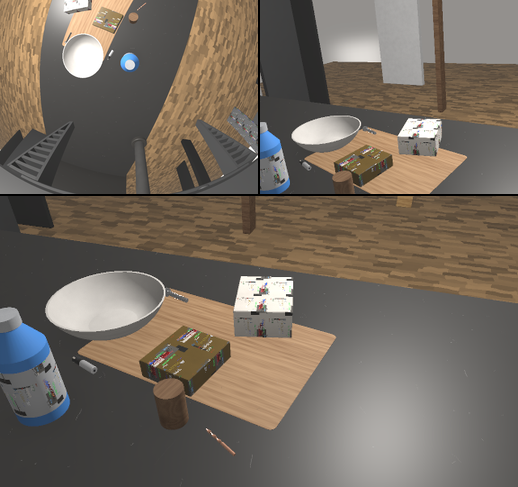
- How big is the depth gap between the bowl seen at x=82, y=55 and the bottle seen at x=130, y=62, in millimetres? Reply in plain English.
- From the camera, the bowl seen at x=82, y=55 is more distant than the bottle seen at x=130, y=62 by 116 mm.
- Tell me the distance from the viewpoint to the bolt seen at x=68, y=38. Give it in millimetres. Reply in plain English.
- Seen from the camera, the bolt seen at x=68, y=38 lies at a depth of 410 mm.
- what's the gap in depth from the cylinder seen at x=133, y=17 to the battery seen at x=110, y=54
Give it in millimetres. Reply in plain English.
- The extra depth of the battery seen at x=110, y=54 over the cylinder seen at x=133, y=17 is 95 mm.
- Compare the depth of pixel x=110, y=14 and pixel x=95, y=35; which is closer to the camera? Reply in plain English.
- Of pixel x=95, y=35 and pixel x=110, y=14, the one nearer the lens is pixel x=110, y=14.
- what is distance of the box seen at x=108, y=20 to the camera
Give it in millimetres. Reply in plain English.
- The box seen at x=108, y=20 appears at a camera distance of 371 mm.
